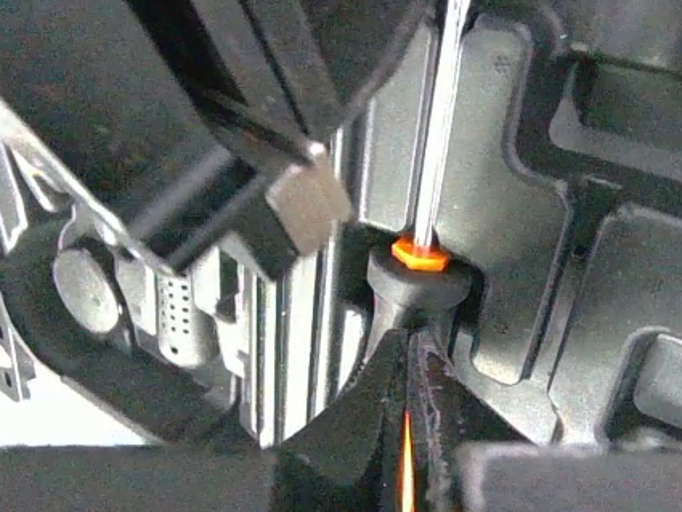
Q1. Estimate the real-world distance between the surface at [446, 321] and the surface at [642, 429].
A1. About 0.046 m

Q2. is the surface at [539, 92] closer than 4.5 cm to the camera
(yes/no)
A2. No

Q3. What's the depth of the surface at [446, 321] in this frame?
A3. About 0.137 m

